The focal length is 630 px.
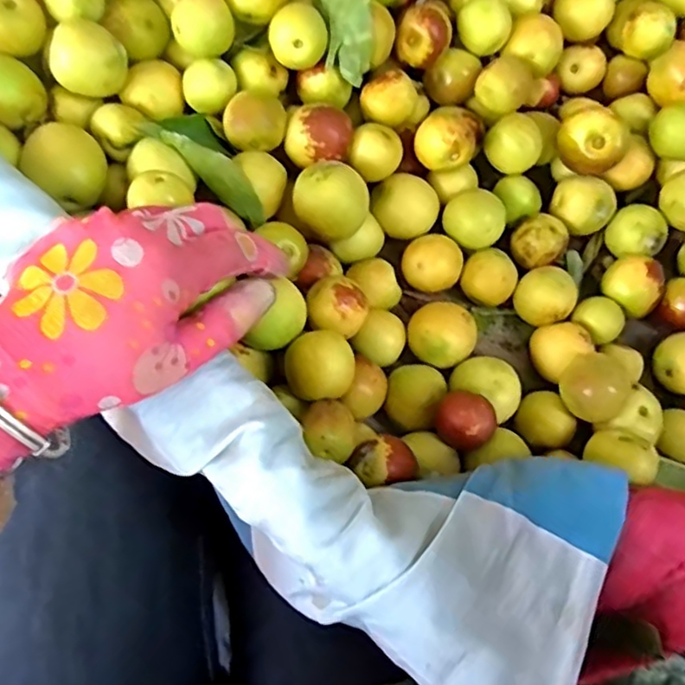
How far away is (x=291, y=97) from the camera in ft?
1.26

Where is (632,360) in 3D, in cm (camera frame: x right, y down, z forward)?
(17.1, 1.0, 37.1)

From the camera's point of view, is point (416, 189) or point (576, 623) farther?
point (416, 189)

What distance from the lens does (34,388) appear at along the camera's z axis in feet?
0.76

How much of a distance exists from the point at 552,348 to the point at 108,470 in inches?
10.67

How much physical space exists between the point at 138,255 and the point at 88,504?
0.19 meters

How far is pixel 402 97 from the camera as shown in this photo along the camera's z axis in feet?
1.21

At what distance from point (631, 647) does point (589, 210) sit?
24.1 centimetres

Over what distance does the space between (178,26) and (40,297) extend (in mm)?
184

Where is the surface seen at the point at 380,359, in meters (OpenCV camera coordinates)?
(0.021, 0.010, 0.356)

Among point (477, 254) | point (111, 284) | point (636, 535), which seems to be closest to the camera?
point (111, 284)

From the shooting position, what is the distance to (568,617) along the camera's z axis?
0.26 meters

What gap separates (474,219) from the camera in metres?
0.37

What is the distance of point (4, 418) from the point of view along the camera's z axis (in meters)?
0.23

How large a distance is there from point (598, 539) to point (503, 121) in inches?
9.56

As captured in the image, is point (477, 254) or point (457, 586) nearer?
point (457, 586)

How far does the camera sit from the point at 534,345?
36.9cm

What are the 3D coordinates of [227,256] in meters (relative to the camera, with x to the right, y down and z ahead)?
(-0.049, -0.036, 0.266)

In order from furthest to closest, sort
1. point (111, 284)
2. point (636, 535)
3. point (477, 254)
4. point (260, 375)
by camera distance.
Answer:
point (477, 254), point (260, 375), point (636, 535), point (111, 284)

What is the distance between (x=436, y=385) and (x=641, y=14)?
27.7cm

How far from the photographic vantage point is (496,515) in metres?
0.27

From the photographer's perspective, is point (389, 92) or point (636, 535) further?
point (389, 92)

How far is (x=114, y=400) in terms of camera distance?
252mm
